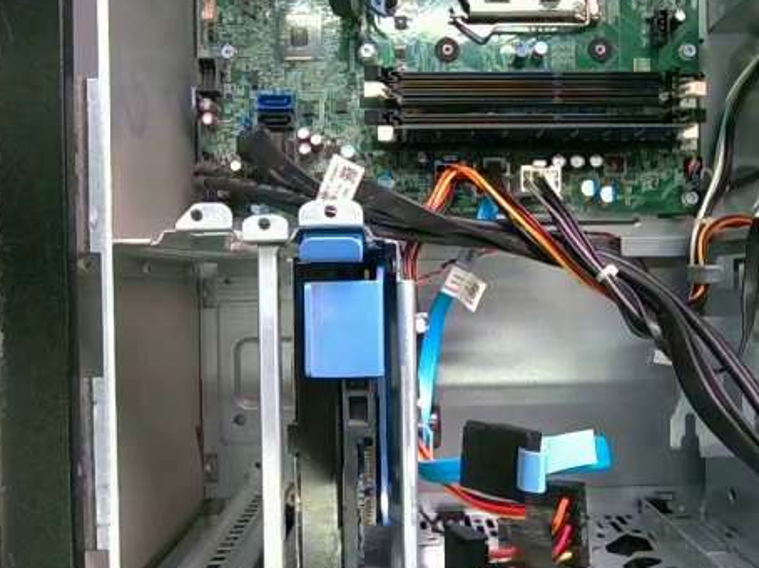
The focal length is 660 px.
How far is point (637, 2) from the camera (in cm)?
32.4
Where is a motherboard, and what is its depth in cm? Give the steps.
Location: (408, 30)
Edges: (198, 50), (699, 50)
Span in pixels = 699 - 198 = 501 px
Real span: about 24.5 cm
Depth = focal length * real span / span in pixels = 660 * 24.5 / 501 = 32.3 cm
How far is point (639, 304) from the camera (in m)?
0.27
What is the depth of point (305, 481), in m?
0.19
